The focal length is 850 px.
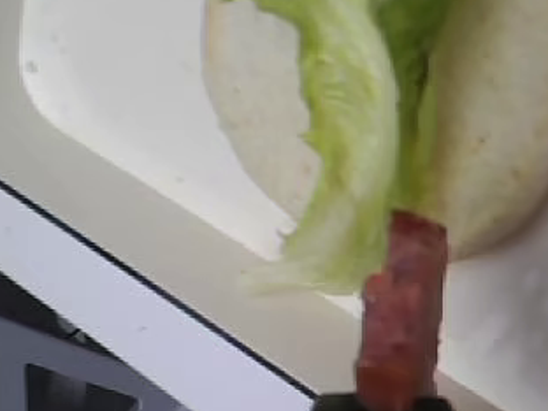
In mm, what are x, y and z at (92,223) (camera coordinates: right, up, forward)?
(-49, -5, 244)

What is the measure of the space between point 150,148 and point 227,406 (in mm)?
83

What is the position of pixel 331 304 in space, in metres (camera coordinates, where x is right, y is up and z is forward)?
(0.015, -0.027, 0.229)

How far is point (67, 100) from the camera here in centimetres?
26.4

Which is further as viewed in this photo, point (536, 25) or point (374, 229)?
point (374, 229)

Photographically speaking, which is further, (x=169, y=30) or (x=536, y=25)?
(x=169, y=30)

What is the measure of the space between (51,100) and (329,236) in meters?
0.109

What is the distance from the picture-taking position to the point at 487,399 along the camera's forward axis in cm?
20.9

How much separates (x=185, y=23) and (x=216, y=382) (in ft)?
0.359

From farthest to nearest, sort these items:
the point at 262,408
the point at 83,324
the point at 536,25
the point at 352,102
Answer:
the point at 83,324 → the point at 262,408 → the point at 352,102 → the point at 536,25

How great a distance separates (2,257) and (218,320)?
0.119 meters

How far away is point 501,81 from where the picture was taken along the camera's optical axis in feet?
0.559

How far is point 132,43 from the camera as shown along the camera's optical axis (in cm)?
24.2

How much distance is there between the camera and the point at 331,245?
202 millimetres

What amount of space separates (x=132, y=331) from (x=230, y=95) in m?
0.105

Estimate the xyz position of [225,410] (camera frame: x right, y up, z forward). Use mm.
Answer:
(-15, -64, 270)

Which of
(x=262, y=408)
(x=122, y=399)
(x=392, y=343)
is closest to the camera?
(x=392, y=343)

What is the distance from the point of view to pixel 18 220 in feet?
0.985

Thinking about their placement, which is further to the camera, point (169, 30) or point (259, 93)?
point (169, 30)

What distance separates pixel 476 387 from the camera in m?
0.210

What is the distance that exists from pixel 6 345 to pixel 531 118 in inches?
13.64

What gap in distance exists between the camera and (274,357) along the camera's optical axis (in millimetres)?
217

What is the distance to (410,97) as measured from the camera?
0.522ft
